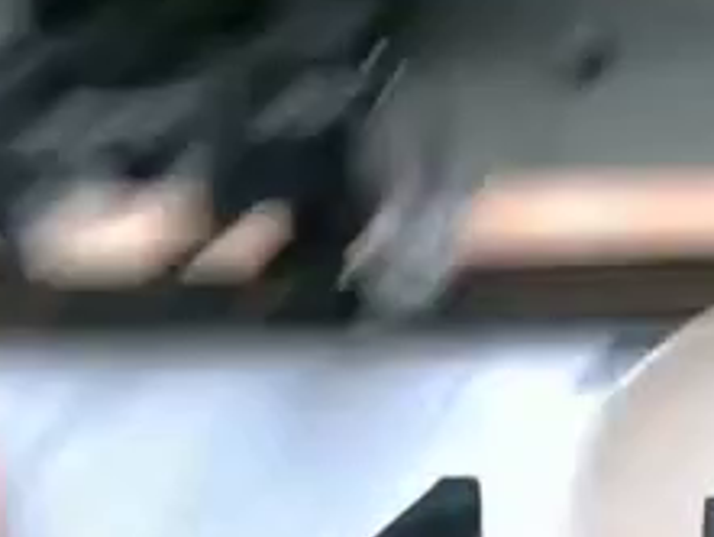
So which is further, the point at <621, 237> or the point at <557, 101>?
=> The point at <557, 101>
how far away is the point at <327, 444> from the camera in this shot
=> 61.1 centimetres
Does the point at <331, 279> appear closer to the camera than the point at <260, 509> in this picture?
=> No
